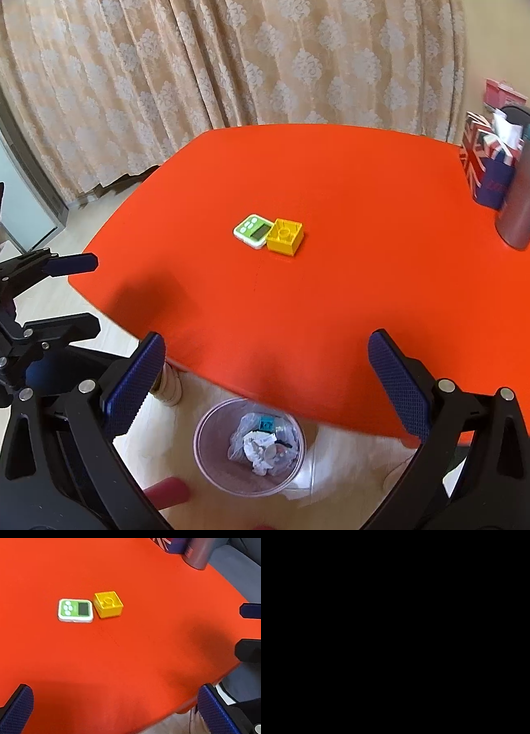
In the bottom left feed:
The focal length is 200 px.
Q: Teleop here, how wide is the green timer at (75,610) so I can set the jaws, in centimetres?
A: 4.9 centimetres
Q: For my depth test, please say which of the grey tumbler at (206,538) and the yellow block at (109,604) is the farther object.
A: the grey tumbler
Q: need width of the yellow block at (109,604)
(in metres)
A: 0.039 metres
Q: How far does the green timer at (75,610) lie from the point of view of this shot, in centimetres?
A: 27.8 centimetres
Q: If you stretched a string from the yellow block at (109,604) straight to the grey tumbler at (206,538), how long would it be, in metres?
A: 0.315 metres
